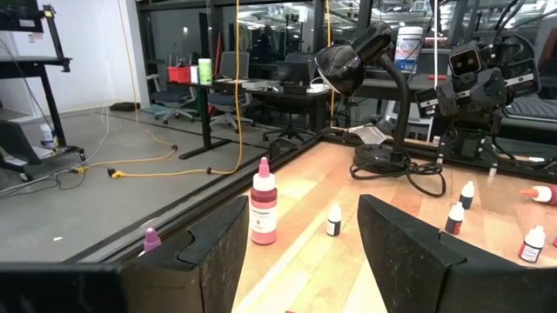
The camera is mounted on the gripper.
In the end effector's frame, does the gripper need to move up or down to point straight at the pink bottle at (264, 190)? down
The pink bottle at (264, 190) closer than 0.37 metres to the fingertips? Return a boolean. true
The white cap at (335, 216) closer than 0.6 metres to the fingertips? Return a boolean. true
